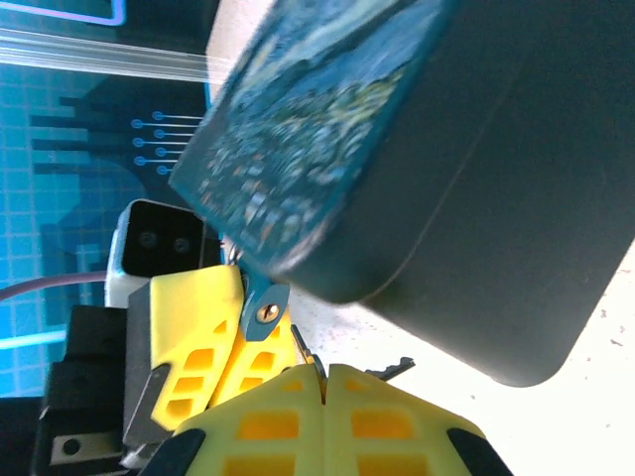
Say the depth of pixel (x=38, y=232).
65.7 centimeters from the camera.
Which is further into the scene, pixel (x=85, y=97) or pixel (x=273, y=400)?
Probably pixel (x=85, y=97).
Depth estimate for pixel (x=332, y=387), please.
7.8 centimeters from the camera.
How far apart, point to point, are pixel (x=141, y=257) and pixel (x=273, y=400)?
They're about 15.2 centimeters apart.
